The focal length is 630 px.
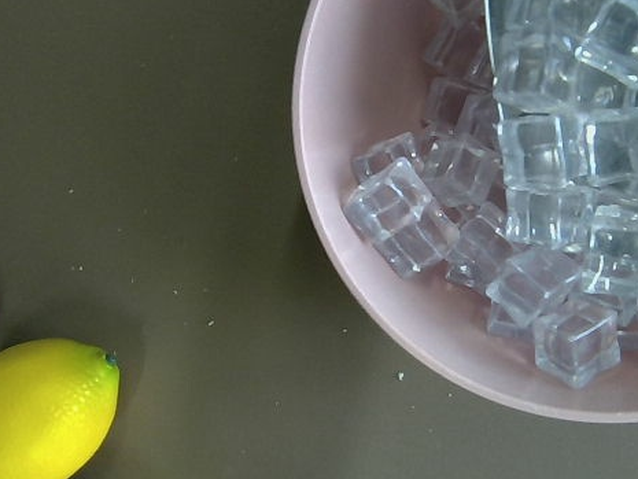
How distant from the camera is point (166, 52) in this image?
0.32 m

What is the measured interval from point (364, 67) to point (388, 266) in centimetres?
7.8

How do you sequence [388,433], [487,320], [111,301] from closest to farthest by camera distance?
[487,320]
[388,433]
[111,301]

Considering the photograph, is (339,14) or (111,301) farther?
(111,301)

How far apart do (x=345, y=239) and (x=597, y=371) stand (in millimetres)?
101

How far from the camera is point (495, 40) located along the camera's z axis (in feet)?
0.69

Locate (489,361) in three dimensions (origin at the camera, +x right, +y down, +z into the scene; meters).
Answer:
(0.062, 0.045, 0.227)

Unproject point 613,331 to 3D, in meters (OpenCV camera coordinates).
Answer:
(0.105, 0.033, 0.219)

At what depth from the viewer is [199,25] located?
31.5 cm

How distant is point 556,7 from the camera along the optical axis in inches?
7.97

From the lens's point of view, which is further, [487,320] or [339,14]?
[487,320]

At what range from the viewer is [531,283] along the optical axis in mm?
217

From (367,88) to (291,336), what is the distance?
131mm

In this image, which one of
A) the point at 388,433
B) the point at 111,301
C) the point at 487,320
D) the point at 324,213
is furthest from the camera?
the point at 111,301

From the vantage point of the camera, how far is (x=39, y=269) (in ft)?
1.12

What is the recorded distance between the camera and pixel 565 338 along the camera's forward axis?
215 mm

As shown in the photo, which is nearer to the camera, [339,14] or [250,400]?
[339,14]

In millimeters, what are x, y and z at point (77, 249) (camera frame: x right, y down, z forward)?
(-124, 5, 335)

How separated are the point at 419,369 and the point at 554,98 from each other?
15.4 centimetres

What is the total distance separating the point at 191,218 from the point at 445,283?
134 mm

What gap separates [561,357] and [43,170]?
0.27 metres

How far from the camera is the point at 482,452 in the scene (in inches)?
12.02

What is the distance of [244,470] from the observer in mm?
328
